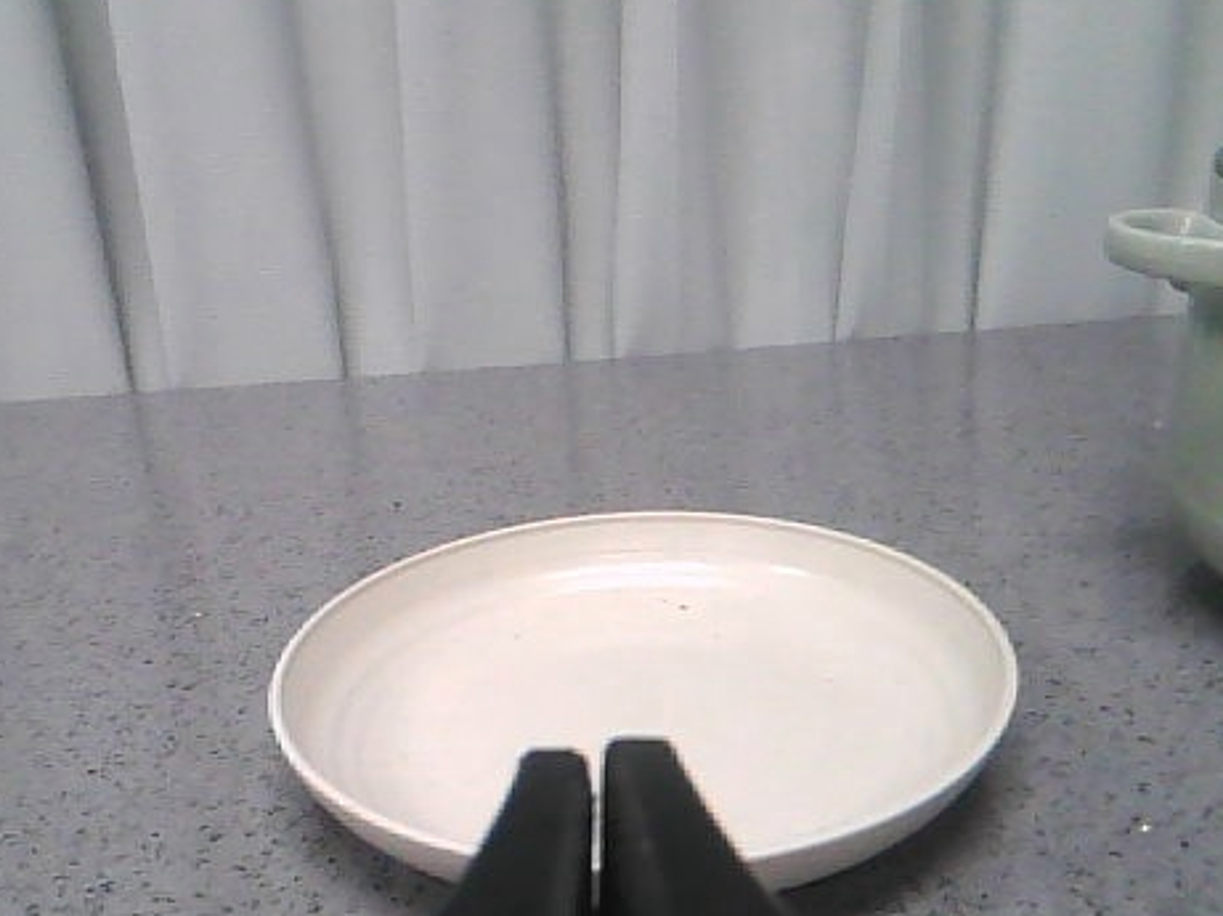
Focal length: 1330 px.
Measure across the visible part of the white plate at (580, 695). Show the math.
Physical size: about 18.7 cm
Edge pixels: (271, 688), (1011, 706)
Size in the image = sqrt((1011 - 271)^2 + (706 - 688)^2) = 740 px
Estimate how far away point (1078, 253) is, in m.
0.777
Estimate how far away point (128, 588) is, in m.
0.490
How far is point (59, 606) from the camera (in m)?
0.480
